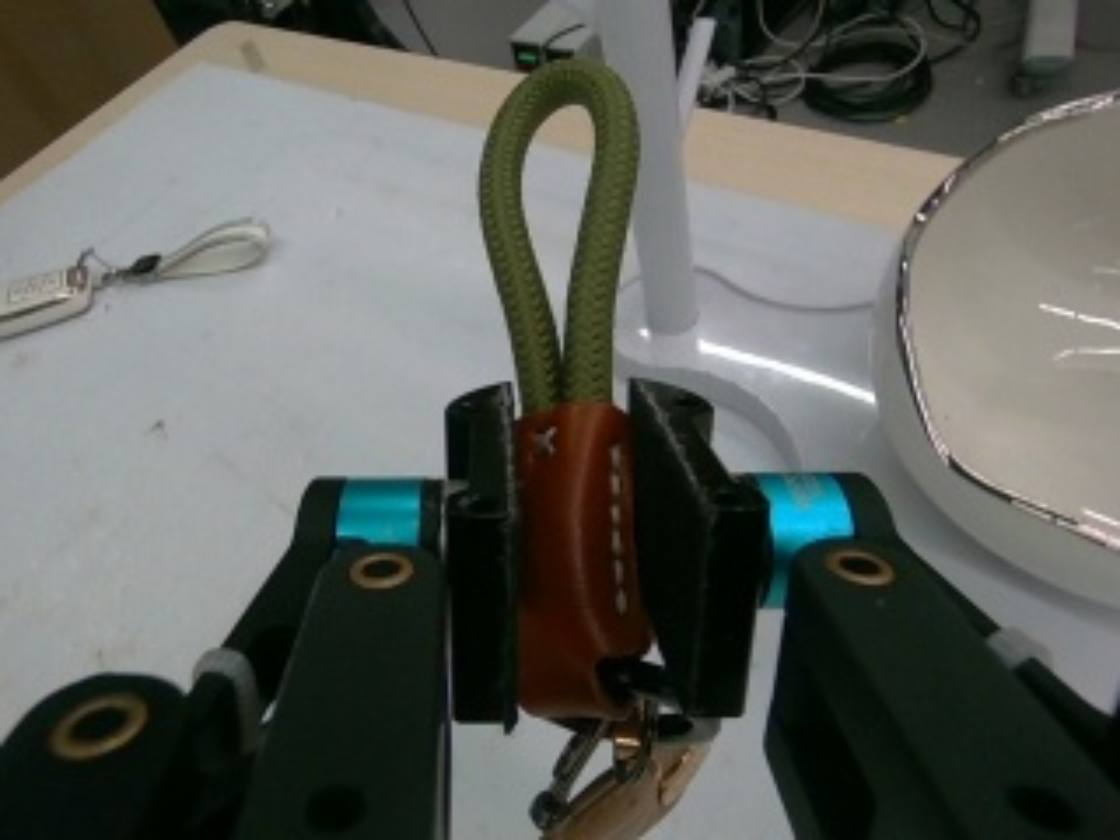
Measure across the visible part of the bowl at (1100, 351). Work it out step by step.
True size ~ 12.2 cm
Opposite edges: (1053, 106), (1053, 586)
Size in pixels = 586 - 106 = 480 px
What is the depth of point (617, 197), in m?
0.109
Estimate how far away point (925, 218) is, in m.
0.206
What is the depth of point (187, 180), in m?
0.499
